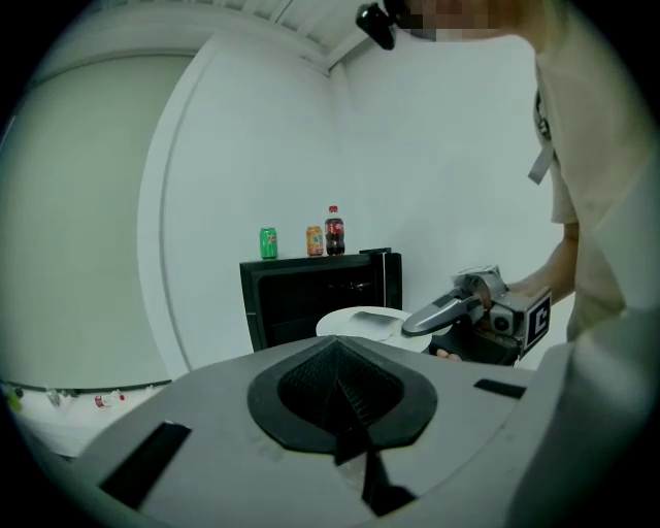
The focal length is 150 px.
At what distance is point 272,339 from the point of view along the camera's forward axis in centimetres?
33.9

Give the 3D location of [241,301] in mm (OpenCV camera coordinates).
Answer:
(-379, 163, 591)

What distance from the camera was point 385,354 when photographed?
0.263 feet

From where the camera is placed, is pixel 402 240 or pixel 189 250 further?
pixel 402 240

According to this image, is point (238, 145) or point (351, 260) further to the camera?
point (238, 145)

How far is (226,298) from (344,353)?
0.639m

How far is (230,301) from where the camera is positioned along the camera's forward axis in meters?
0.562

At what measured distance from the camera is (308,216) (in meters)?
0.786

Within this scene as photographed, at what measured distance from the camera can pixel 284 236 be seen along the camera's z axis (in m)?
0.708

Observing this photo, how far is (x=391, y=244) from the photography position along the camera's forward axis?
0.794m

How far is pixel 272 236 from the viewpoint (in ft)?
1.768

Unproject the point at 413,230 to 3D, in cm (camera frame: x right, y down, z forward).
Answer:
(39.6, -15.9, 70.7)

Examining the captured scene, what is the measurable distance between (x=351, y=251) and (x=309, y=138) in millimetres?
727

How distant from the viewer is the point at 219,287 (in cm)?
53.8

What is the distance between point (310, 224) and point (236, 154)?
0.492m

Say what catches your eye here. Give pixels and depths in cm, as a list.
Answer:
- held plate [356, 322]: 21.1 cm

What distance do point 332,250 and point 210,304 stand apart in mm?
524

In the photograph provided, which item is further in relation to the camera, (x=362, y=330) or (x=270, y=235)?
(x=270, y=235)
